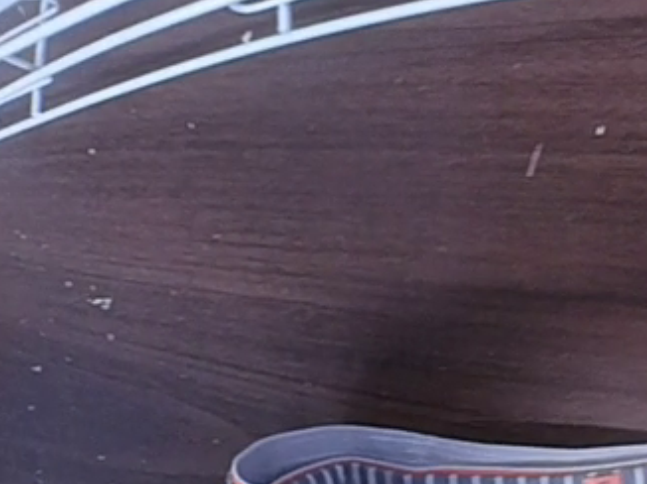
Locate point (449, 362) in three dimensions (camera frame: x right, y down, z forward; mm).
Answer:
(36, 34, 187)

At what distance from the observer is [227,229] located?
225 mm

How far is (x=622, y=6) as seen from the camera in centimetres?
17.1

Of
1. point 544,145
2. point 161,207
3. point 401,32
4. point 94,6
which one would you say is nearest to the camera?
point 94,6

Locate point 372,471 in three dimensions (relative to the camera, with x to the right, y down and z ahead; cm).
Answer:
(1.3, 6.5, 18.3)

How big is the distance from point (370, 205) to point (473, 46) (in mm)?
57

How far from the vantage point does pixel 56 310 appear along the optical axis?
26.3 centimetres

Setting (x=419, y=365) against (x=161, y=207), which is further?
(x=161, y=207)

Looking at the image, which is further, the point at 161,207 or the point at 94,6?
the point at 161,207

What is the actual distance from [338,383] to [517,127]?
0.304 feet

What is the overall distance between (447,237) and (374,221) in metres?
0.023

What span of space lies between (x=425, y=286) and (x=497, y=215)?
0.029 m

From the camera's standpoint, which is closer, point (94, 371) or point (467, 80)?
point (467, 80)

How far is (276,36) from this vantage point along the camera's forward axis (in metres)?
0.221

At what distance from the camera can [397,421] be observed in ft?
0.632

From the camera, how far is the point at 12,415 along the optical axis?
0.274 metres

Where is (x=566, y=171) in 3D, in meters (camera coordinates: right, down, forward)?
(0.066, -0.020, 0.175)

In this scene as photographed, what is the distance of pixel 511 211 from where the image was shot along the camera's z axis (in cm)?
18.2

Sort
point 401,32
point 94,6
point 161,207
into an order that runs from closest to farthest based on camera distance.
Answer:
point 94,6 < point 401,32 < point 161,207

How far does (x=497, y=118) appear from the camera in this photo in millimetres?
186

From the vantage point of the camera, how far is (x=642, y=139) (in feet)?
0.546

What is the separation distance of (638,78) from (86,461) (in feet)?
0.788

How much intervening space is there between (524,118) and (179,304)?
131 mm
